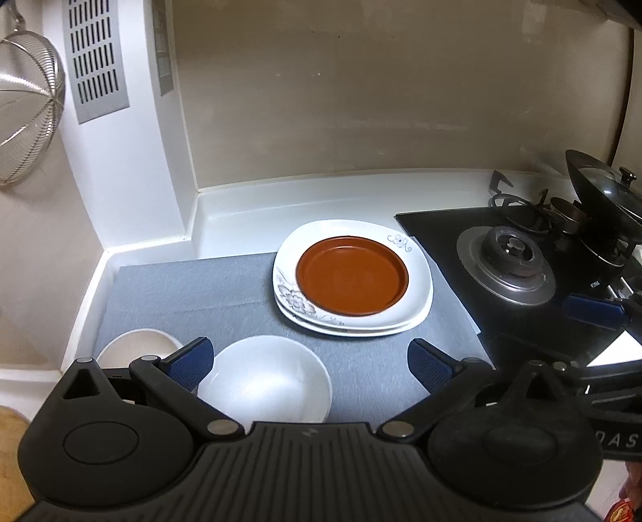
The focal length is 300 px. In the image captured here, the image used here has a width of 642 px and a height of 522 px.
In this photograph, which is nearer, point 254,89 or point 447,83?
point 254,89

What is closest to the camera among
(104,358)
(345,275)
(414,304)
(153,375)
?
(153,375)

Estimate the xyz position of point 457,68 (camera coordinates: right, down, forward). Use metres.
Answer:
(0.287, -0.395, 0.441)

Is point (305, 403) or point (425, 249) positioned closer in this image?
point (305, 403)

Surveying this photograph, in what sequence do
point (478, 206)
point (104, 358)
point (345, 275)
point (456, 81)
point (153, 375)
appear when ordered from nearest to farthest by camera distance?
point (153, 375)
point (104, 358)
point (345, 275)
point (456, 81)
point (478, 206)

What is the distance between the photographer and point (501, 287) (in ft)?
1.29

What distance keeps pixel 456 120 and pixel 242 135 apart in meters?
0.44

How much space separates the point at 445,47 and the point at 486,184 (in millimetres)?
354

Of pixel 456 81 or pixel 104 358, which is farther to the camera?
pixel 456 81

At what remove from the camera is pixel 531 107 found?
1.683 feet

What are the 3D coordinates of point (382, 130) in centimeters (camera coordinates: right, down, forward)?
(13.4, -26.4, 51.7)

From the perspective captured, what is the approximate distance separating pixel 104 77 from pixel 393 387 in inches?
19.37

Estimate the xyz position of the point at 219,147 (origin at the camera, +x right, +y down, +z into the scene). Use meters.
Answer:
(-0.163, -0.212, 0.477)

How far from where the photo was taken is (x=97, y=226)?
361mm

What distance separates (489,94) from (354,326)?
581 mm

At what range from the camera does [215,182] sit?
0.52 metres

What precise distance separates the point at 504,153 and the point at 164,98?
0.74 m

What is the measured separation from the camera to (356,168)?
56.3 cm

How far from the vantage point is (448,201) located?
1.935 ft

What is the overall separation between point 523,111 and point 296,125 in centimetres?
56.2

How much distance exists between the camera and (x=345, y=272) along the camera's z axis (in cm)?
40.6

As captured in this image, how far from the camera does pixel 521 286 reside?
385 millimetres

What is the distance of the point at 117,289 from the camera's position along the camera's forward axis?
373 mm
